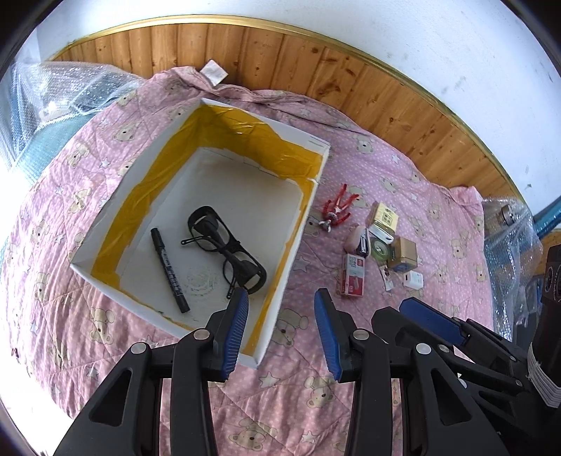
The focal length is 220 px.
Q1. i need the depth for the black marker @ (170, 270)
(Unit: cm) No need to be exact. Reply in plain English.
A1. Relative to the camera, the black marker @ (170, 270) sits at a depth of 27cm.

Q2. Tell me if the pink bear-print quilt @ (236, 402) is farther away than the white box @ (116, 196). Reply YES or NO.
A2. YES

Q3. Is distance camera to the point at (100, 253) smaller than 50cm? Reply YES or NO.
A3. YES

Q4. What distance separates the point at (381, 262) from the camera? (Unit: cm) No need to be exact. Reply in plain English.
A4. Looking through the camera, the point at (381, 262) is about 37cm away.

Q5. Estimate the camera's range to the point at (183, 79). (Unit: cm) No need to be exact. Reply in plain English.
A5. The camera is separated from the point at (183, 79) by 40cm.

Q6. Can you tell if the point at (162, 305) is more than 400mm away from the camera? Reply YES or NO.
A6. NO

